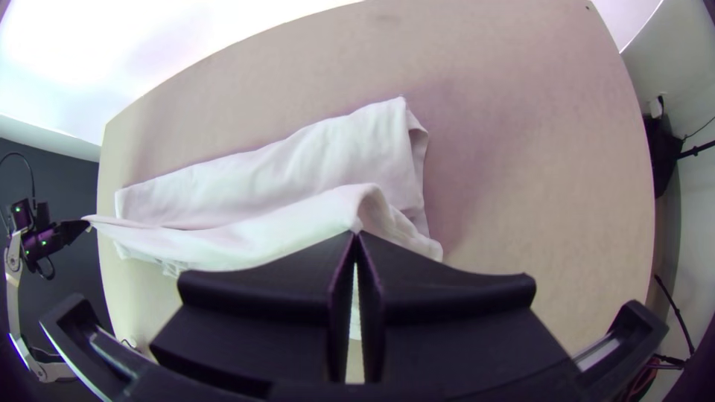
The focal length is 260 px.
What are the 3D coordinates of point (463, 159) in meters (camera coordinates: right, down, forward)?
(0.095, -0.009, 0.213)

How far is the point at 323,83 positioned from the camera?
268 millimetres

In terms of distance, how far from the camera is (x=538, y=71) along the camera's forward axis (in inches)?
7.82

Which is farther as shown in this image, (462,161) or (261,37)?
(261,37)

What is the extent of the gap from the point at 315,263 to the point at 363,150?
0.134 m

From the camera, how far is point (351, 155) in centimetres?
19.5

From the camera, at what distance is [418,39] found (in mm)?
242

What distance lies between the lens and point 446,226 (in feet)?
0.688

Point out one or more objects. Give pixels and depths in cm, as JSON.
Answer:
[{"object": "t-shirt", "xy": [299, 171], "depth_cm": 21.5}]

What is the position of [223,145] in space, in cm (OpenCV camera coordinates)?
(-17.3, -3.2, 30.1)

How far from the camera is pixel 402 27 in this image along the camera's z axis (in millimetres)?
250

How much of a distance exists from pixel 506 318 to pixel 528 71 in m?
0.256

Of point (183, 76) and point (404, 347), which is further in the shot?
point (183, 76)

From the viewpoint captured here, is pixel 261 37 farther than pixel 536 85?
Yes

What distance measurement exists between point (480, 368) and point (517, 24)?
12.29 inches

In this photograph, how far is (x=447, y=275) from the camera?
53mm

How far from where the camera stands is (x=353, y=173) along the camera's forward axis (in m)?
0.195

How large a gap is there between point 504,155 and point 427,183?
0.076 metres
